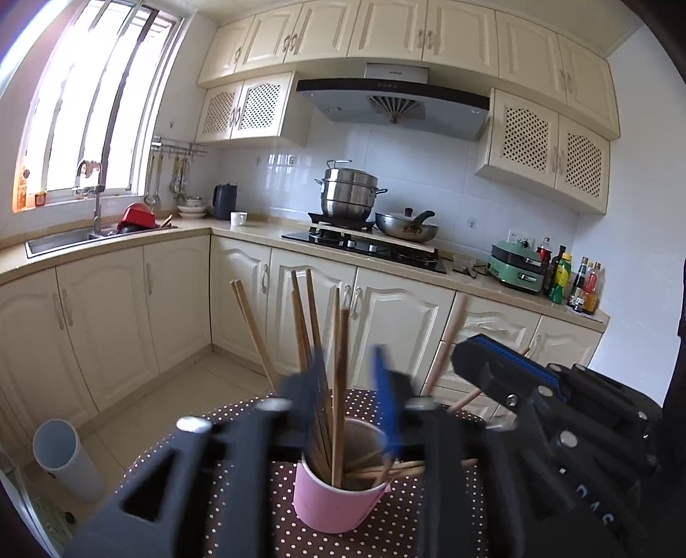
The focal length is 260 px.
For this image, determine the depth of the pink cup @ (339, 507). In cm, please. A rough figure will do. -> 17 centimeters
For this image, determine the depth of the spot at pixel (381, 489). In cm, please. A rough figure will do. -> 18 centimeters
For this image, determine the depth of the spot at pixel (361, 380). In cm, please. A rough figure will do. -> 124 centimeters
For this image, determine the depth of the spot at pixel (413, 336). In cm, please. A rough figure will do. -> 111 centimeters
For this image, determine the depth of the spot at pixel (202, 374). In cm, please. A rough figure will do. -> 143 centimeters
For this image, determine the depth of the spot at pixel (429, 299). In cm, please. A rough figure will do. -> 105 centimeters
